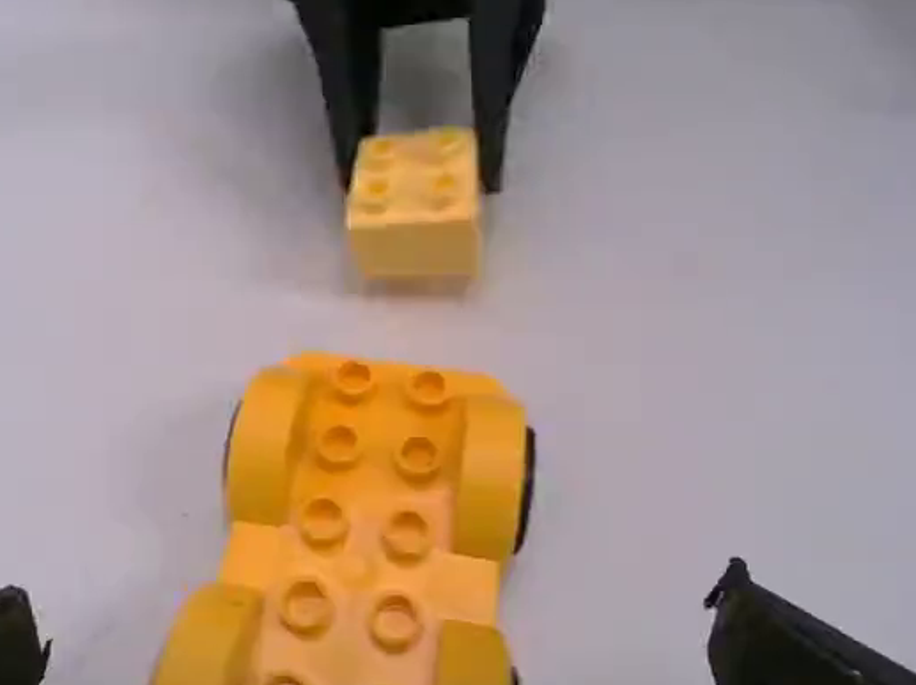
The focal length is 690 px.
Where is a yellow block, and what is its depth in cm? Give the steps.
Location: (415, 186)
Opposite edges: (410, 134), (415, 278)
Size in pixels = sqrt((415 - 410)^2 + (278 - 134)^2) = 144 px
Actual size ≈ 3.7 cm
Depth = focal length * actual size / size in pixels = 690 * 3.7 / 144 = 17.7 cm
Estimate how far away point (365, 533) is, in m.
0.129
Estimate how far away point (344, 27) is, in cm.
17.6
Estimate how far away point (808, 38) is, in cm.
26.4
